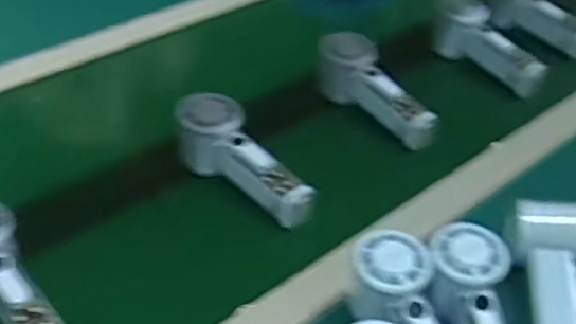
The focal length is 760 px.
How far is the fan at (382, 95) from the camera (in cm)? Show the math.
Opposite edges: (320, 37), (418, 150)
Physical size: about 15.4 cm
Size in pixels = sqrt((418 - 320)^2 + (150 - 37)^2) = 150 px
Distance = focal length * physical size / size in pixels = 760 * 15.4 / 150 = 78.0 cm
